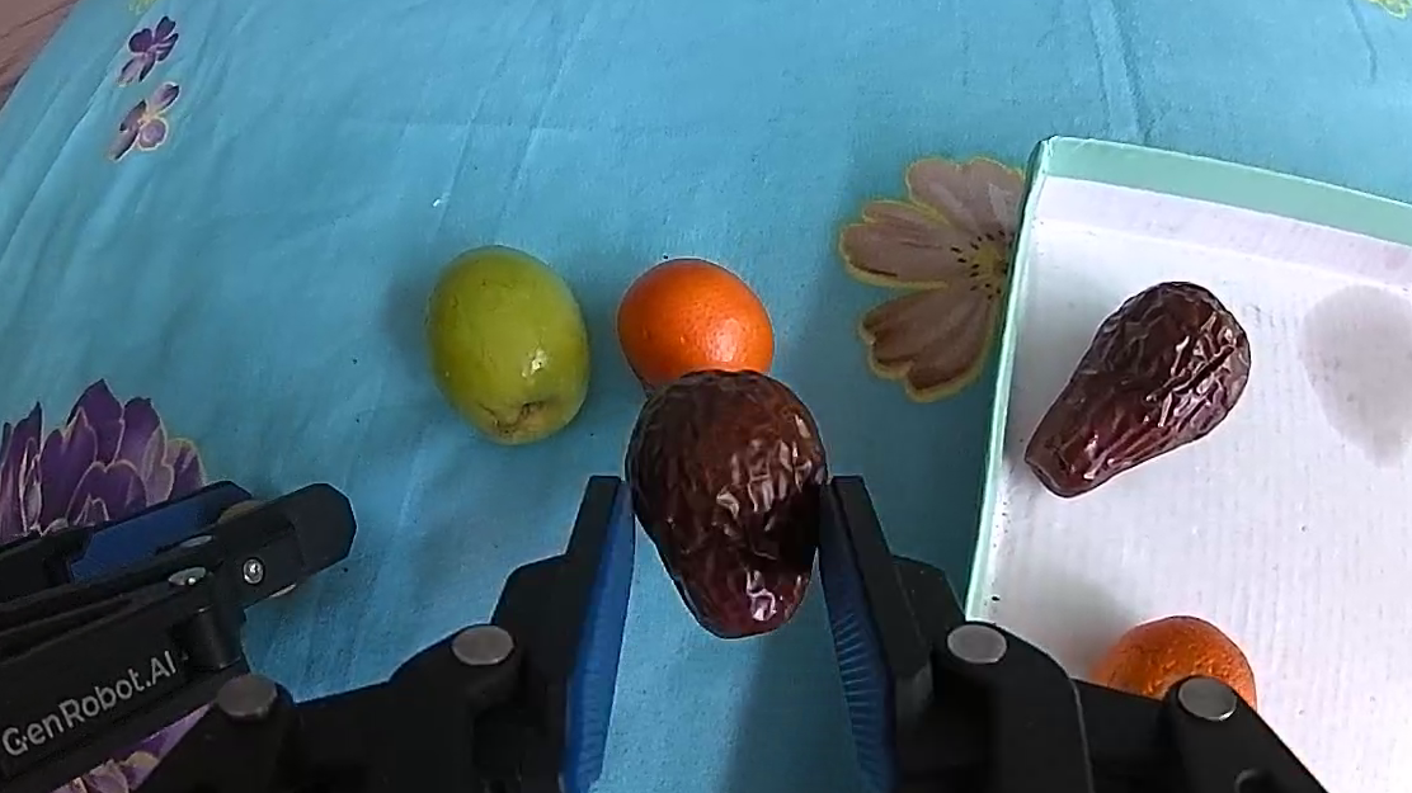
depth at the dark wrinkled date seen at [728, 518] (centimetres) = 12
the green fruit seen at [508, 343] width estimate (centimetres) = 4
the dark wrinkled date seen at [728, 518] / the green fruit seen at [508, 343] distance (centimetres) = 8
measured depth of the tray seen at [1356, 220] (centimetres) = 15
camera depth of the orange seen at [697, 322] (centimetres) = 17
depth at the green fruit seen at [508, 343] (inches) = 7
